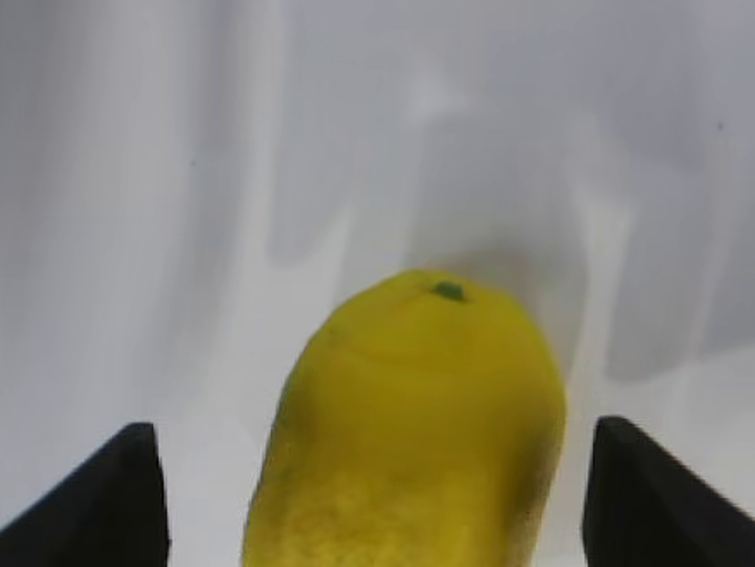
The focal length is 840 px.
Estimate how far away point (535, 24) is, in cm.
13.8
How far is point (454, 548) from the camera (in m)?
0.113
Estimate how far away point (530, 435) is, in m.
0.115
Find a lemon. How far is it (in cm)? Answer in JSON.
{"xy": [405, 485], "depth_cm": 11.4}
